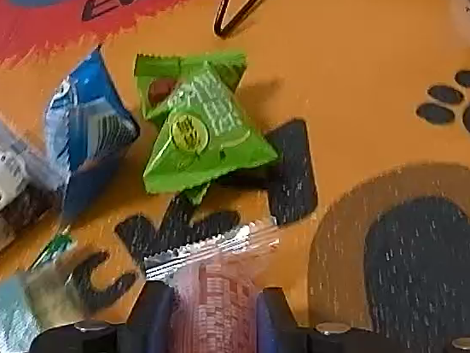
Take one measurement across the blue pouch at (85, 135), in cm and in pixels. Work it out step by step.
Physical size ≈ 3.3 cm
Edges: (46, 108), (120, 159)
Size in pixels = √((120 − 46)² + (159 − 108)²) = 90 px
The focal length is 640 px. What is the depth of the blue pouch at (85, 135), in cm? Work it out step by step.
Distance from the camera = focal length × physical size ÷ size in pixels = 640 × 3.3 ÷ 90 = 23.5 cm
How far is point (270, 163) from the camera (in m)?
0.223
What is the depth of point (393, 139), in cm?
21.5
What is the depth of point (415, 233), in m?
0.183
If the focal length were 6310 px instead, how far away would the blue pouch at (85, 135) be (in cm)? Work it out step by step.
Distance from the camera = focal length × physical size ÷ size in pixels = 6310 × 3.3 ÷ 90 = 231.4 cm
